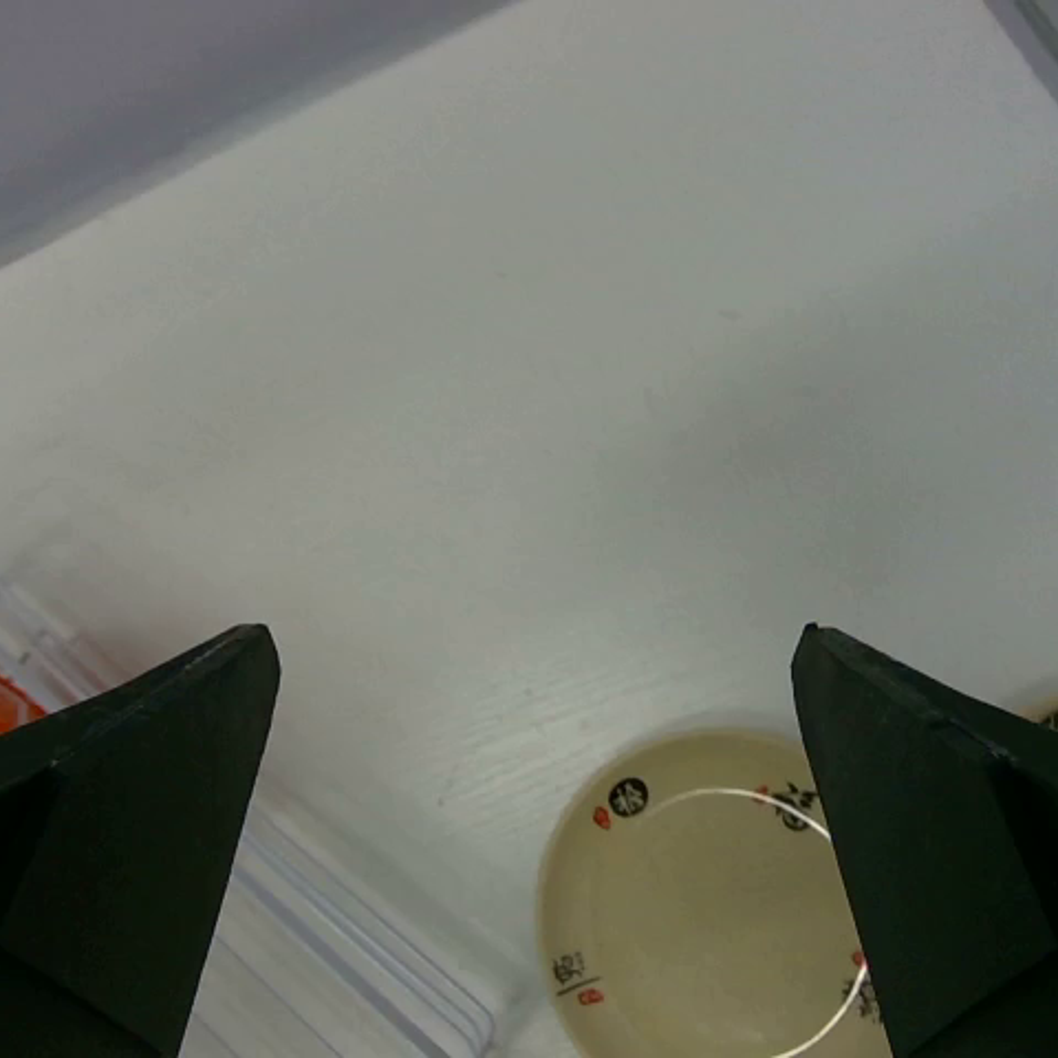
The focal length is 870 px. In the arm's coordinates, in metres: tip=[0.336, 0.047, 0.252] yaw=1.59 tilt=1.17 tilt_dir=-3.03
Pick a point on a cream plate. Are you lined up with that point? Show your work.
Cream plate: at (697, 935)
Spot straight below the gripper: (666, 736)
Offset right in the image ≈ 0.008 m
Offset up in the image ≈ -0.079 m
Image right, in the arm's axes = (cos(yaw), sin(yaw)) = (cos(1.59), sin(1.59)) = (-0.019, 1.000)
Image up, in the arm's axes = (-sin(yaw), cos(yaw)) = (-1.000, -0.019)
Move = offset right × image right + offset up × image up = 0.008 × (-0.019, 1.000) + (-0.079) × (-1.000, -0.019) = (0.079, 0.010) m
Target = tip + move = (0.336, 0.047) + (0.079, 0.010) = (0.415, 0.057) m
Distance to move = √(0.079² + 0.010²) = 0.080 m
Lined up (within 0.02 m)? 0.080 ≥ 0.02, so no
